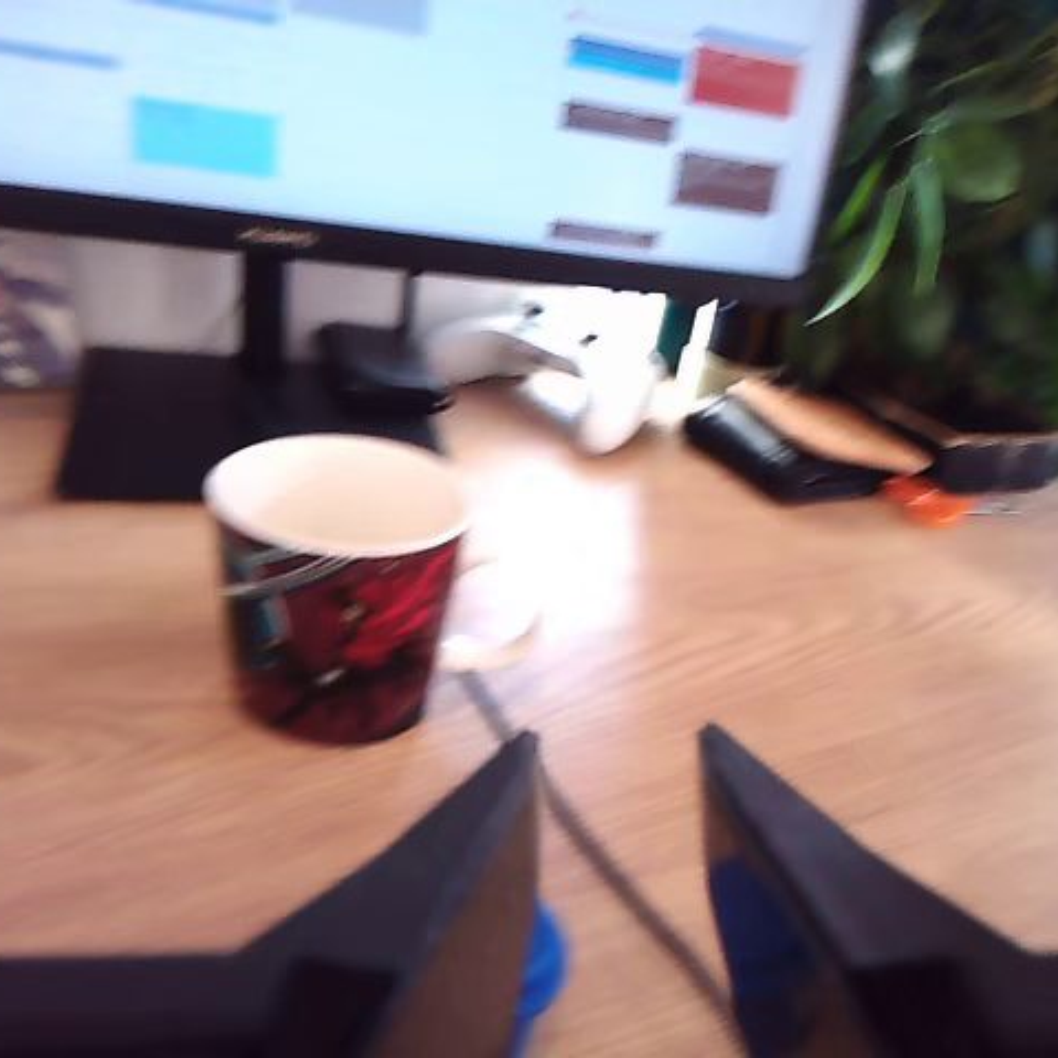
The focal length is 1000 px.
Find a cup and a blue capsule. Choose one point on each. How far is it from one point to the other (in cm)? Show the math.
Cup: at (342, 580), depth ≈ 28.5 cm
Blue capsule: at (545, 970), depth ≈ 21.6 cm
Offset in the image plane ≈ 10.1 cm
Depth offset = 28.5 - 21.6 = 6.9 cm
Straight-line distance = sqrt(offset in the image plane^2 + depth offset^2) = sqrt(10.1^2 + 6.9^2) = 12.2 cm
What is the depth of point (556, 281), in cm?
49.2
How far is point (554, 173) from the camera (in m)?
0.465
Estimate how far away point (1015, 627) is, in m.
0.485
